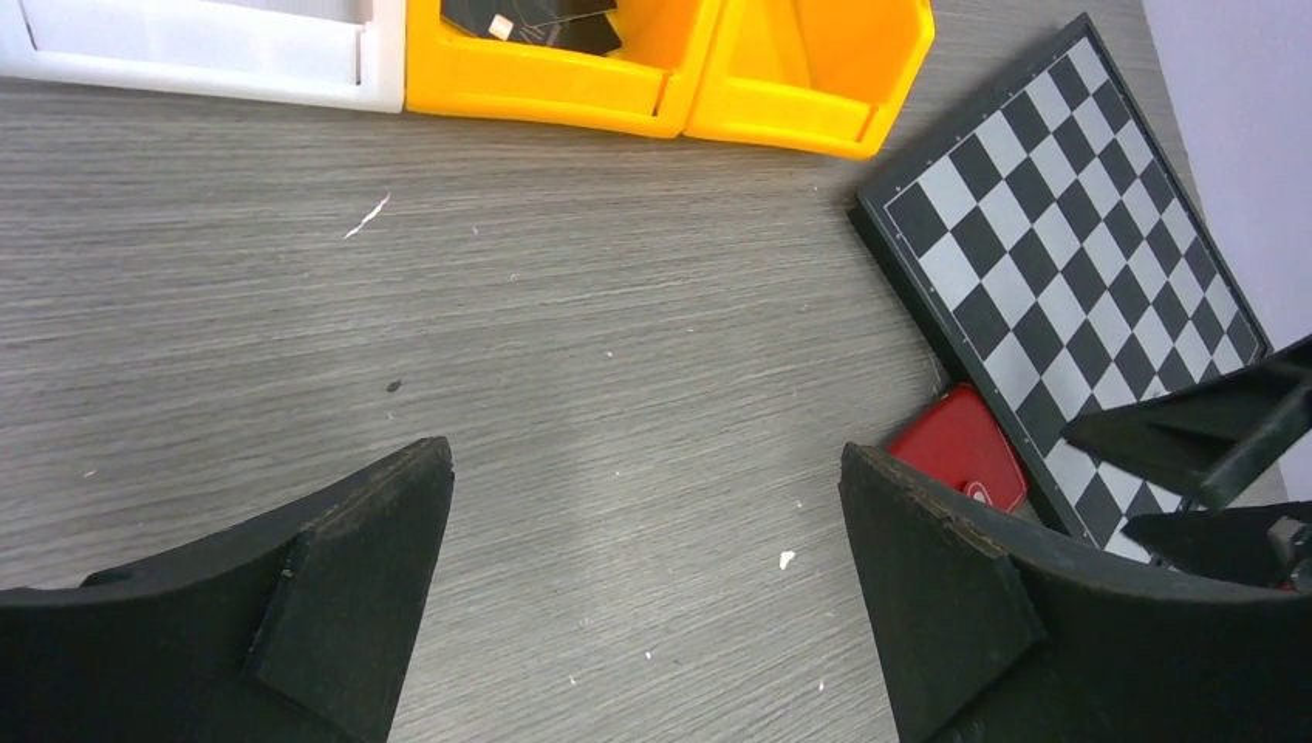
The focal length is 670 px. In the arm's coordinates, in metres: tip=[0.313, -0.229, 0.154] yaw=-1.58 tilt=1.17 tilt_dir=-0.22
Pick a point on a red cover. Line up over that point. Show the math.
Red cover: pixel (953, 448)
Going straight down, the gripper lands at: (495, 494)
Offset right in the image: about 0.245 m
Offset up in the image: about 0.030 m
Image right, in the arm's axes = (cos(yaw), sin(yaw)) = (cos(-1.58), sin(-1.58)) = (-0.009, -1.000)
Image up, in the arm's axes = (-sin(yaw), cos(yaw)) = (1.000, -0.009)
Move = offset right * image right + offset up * image up = 0.245 * (-0.009, -1.000) + 0.030 * (1.000, -0.009) = (0.028, -0.245) m
New position = tip + move = (0.313, -0.229) + (0.028, -0.245) = (0.341, -0.474) m
Length of the move = sqrt(0.028^2 + (-0.245)^2) = 0.247 m
Lined up before moving (within 0.02 m)? 0.247 >= 0.02, so no
